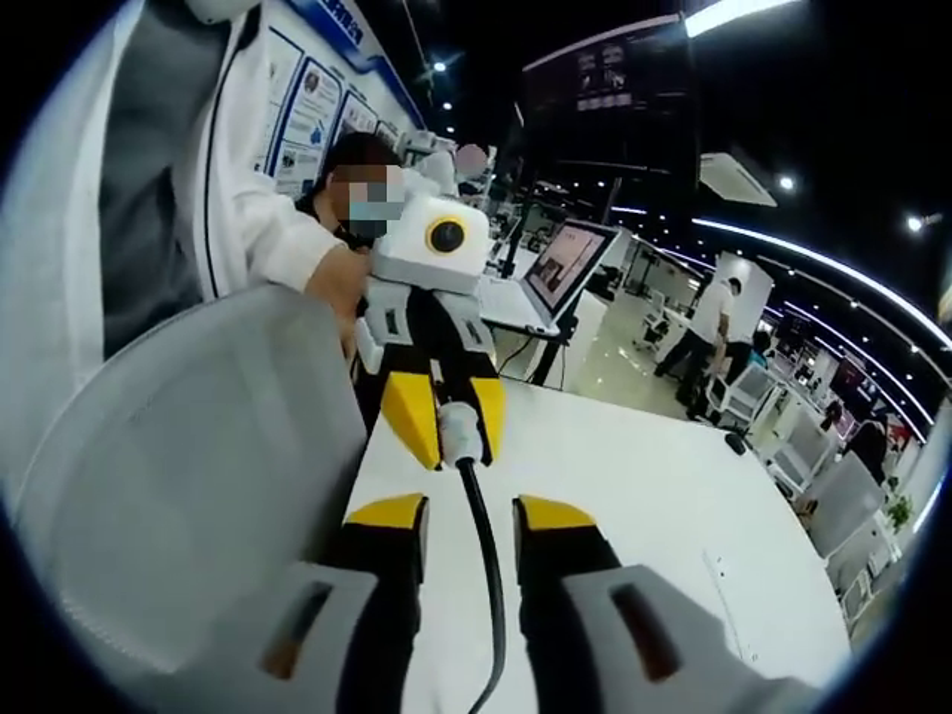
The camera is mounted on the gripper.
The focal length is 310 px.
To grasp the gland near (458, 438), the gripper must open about 0.8in.
